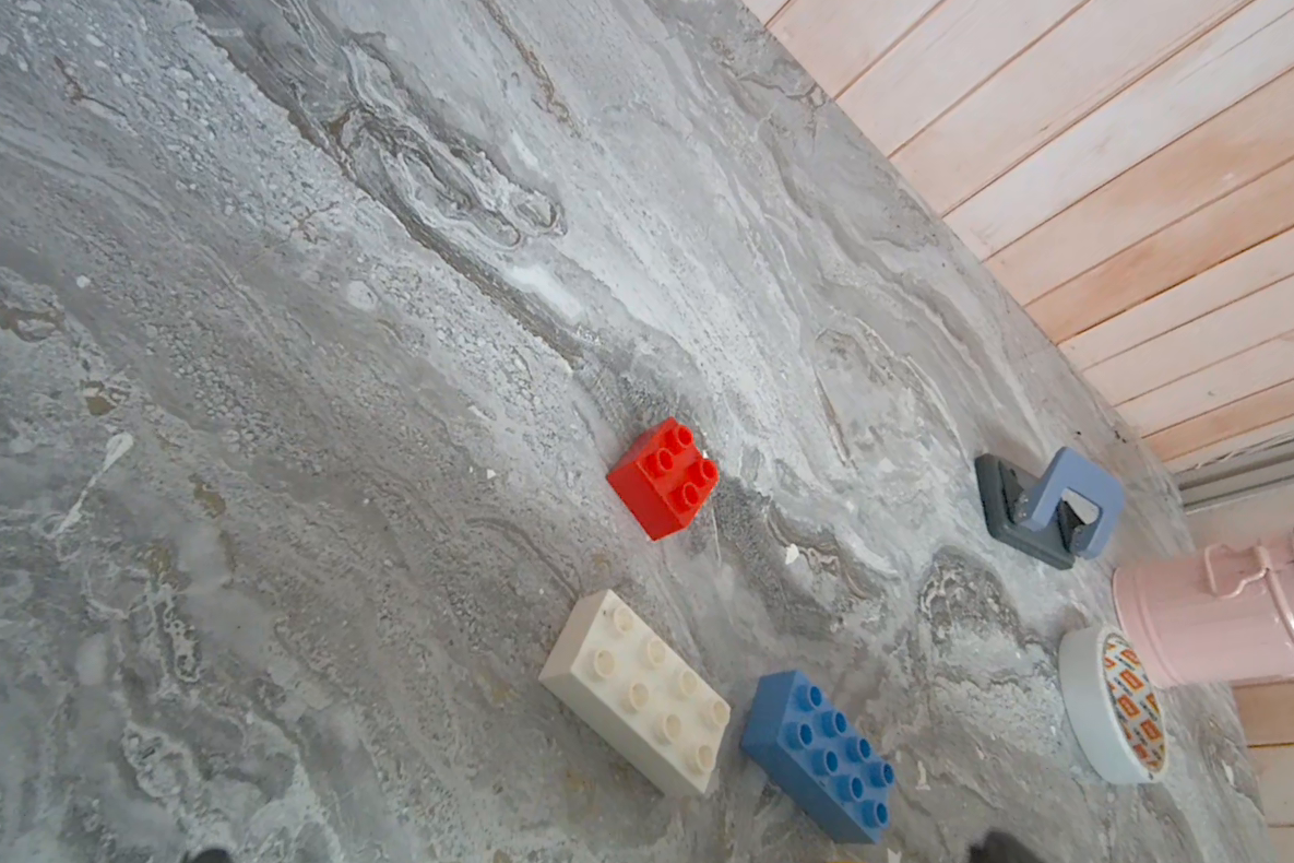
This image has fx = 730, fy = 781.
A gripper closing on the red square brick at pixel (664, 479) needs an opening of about 0.04m.
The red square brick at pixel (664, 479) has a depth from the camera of 0.28m.
